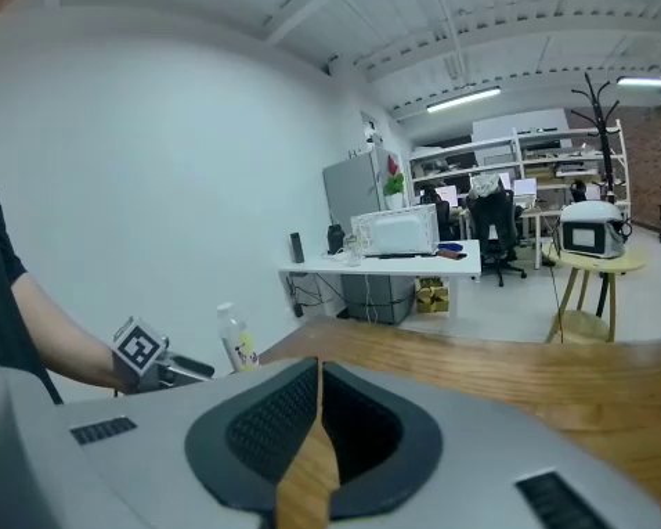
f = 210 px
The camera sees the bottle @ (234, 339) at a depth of 0.4 m.
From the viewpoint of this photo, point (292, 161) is 1.5 m away.
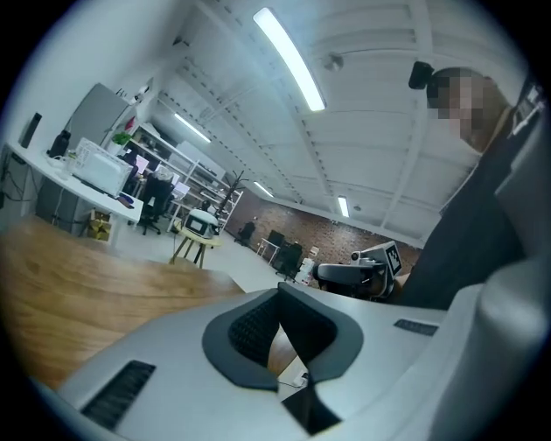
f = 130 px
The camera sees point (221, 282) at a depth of 0.6 m.
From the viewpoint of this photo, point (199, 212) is 1.3 m away.
